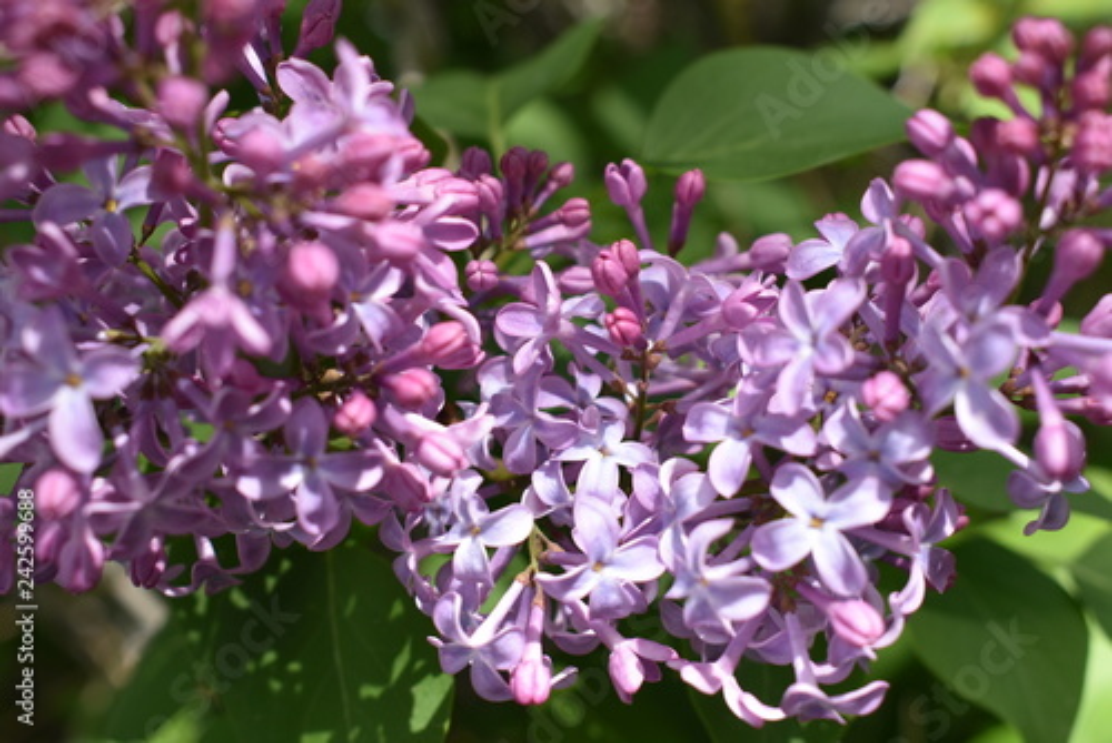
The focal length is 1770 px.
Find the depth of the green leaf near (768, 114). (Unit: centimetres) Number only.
29.4
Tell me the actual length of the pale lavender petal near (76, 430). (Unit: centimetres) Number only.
1.0
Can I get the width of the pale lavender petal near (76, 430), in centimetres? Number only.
0.5
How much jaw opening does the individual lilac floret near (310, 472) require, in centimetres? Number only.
1.6
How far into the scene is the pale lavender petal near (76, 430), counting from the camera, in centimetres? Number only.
20.1
